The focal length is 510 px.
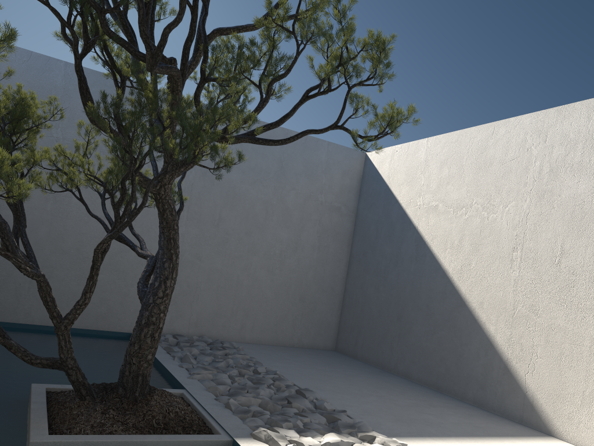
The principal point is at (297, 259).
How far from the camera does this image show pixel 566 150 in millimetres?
4349

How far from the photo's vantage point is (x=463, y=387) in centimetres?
494

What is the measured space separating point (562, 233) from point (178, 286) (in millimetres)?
4026

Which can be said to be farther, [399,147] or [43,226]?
[399,147]

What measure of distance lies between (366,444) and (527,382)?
202 centimetres

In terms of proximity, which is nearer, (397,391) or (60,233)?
(397,391)

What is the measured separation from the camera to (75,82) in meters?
5.39

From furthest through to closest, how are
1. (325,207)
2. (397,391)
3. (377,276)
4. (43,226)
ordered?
1. (325,207)
2. (377,276)
3. (43,226)
4. (397,391)

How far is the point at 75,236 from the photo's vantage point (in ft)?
17.9

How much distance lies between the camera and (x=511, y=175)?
482cm

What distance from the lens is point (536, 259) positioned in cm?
444

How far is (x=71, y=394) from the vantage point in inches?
118

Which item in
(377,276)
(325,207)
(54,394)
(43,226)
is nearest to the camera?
(54,394)

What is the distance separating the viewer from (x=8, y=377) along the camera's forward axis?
11.4 ft

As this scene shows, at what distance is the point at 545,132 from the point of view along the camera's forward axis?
456 centimetres

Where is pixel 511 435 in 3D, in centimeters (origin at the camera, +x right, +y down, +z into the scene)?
(162, 132, 388)

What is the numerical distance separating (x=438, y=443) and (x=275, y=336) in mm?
3467

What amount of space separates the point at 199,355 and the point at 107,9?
11.0 ft

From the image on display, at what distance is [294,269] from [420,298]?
1.75 metres

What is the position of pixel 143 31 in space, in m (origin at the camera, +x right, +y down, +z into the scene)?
(-0.62, -0.93, 2.08)

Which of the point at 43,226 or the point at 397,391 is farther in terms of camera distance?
the point at 43,226

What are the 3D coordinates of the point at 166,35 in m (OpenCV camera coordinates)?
(-0.52, -0.90, 2.04)

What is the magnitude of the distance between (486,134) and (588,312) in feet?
6.87
